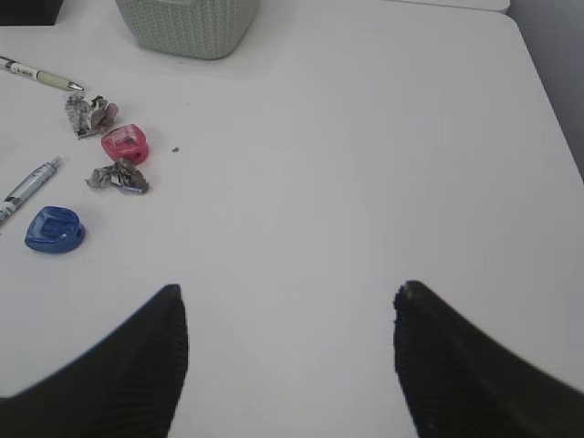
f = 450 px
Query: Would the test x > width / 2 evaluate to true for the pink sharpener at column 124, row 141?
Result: no
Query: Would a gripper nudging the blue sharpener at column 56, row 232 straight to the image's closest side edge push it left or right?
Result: left
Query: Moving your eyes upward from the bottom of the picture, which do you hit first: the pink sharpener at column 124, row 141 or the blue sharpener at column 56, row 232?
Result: the blue sharpener
